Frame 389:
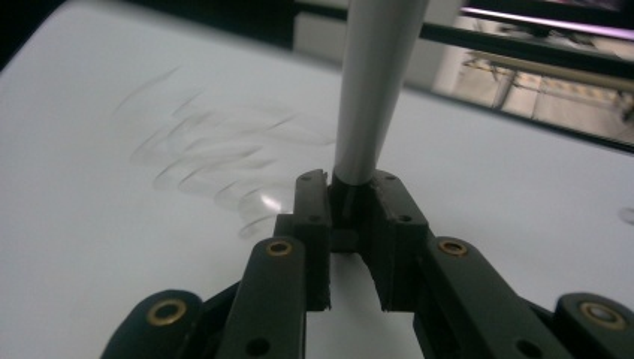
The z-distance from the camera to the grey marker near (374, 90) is 6.5cm.
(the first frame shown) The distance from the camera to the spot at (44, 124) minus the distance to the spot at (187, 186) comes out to 4.8cm.
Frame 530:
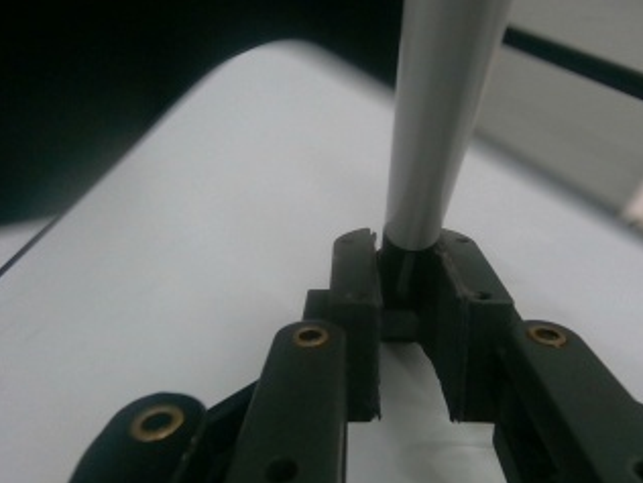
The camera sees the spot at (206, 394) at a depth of 12.9cm.
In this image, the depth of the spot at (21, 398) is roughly 15.5cm.
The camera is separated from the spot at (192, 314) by 14.2cm.
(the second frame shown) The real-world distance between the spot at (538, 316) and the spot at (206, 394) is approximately 9.2cm.
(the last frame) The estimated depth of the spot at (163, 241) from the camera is 16.1cm.
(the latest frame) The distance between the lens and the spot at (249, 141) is 16.6cm.
